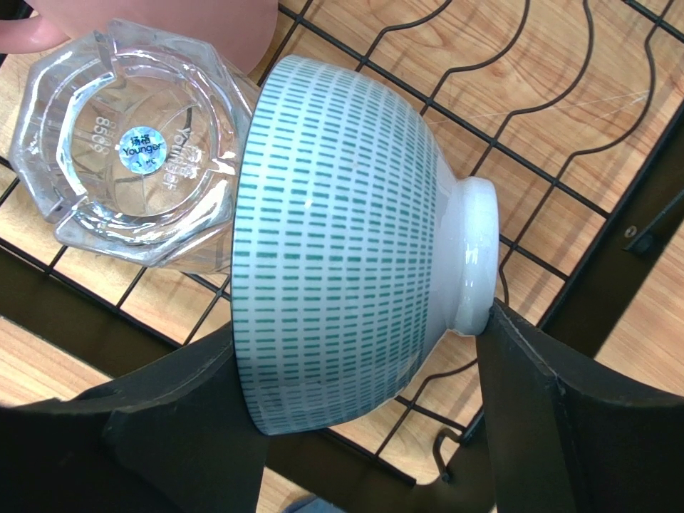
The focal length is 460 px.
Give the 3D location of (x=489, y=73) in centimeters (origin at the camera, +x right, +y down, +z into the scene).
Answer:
(7.7, -9.5, 23.1)

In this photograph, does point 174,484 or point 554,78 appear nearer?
point 174,484

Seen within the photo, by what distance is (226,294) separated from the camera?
23.5 centimetres

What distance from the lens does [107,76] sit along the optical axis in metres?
0.128

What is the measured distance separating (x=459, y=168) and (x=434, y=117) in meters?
0.029

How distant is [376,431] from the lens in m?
0.238

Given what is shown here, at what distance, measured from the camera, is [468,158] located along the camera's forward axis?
235 millimetres

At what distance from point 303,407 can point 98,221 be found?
75 mm

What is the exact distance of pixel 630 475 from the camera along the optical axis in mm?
55

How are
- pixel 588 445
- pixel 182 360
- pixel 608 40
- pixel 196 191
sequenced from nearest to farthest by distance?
pixel 588 445 < pixel 182 360 < pixel 196 191 < pixel 608 40

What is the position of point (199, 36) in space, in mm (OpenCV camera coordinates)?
(-49, -76, 162)

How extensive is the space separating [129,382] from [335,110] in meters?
0.070

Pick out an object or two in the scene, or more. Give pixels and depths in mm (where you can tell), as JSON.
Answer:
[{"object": "clear glass cup", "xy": [130, 150]}, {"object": "teal bowl", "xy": [344, 224], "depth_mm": 97}]

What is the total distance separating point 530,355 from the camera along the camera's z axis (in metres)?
0.091

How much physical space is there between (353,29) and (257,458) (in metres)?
0.203

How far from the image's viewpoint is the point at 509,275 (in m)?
0.238

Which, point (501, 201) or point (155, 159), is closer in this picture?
point (155, 159)

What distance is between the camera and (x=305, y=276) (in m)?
0.096
